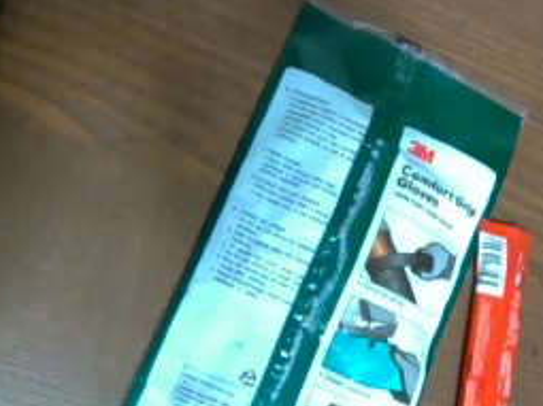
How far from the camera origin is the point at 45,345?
0.32 m

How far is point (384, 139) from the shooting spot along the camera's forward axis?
0.36m

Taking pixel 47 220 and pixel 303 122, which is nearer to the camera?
pixel 47 220

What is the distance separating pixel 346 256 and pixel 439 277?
5.3 cm

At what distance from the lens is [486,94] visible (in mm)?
390

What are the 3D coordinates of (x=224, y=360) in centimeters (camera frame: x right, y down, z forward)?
(-2.2, 7.5, 32.7)

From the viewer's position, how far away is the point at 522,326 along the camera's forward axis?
1.238ft

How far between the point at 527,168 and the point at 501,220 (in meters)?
0.03

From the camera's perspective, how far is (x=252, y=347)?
0.33 m

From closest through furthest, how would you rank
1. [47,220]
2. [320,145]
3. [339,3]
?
[47,220] → [320,145] → [339,3]

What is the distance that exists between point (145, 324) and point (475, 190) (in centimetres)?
18.7

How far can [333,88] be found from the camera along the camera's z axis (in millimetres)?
362

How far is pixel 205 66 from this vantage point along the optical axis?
0.36 m

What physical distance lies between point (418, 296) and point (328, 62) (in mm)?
130

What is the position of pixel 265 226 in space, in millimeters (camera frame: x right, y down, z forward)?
(-3, 12, 341)

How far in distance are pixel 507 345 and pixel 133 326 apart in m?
0.20

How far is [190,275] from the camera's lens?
33.4cm

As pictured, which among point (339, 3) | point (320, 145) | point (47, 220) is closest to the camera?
point (47, 220)

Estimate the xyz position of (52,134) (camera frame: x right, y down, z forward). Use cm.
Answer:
(-10.7, -3.3, 33.5)

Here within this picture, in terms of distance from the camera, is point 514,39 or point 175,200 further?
point 514,39

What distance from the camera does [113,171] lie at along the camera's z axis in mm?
339

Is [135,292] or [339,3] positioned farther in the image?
[339,3]

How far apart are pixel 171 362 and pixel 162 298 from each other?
1.25 inches
